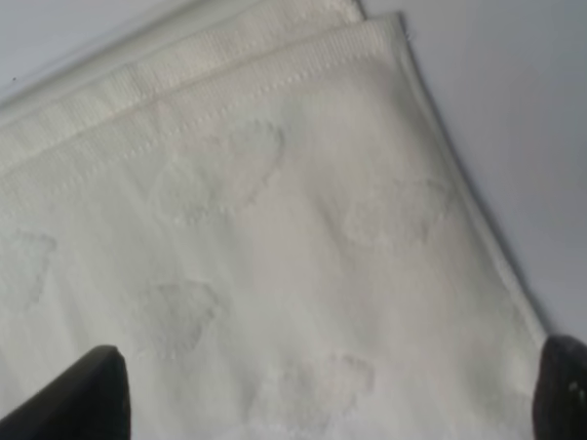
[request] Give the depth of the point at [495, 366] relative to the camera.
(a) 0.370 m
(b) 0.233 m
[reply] (b)
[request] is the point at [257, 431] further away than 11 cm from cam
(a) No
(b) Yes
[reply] (b)
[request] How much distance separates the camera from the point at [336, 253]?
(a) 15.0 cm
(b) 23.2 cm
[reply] (b)
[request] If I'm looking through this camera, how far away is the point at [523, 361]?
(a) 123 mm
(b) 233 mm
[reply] (b)
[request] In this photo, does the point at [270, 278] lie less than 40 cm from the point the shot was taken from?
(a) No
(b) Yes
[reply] (b)
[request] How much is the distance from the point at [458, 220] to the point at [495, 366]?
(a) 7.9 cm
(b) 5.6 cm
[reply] (b)
